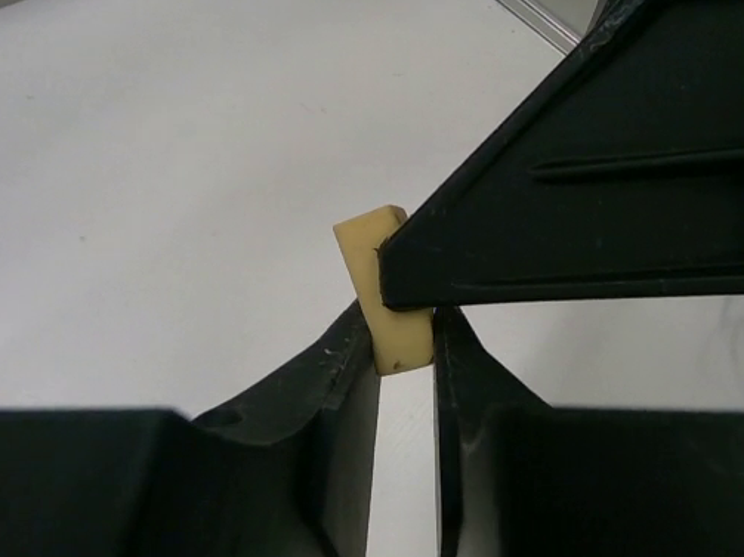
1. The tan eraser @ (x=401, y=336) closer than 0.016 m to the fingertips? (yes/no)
No
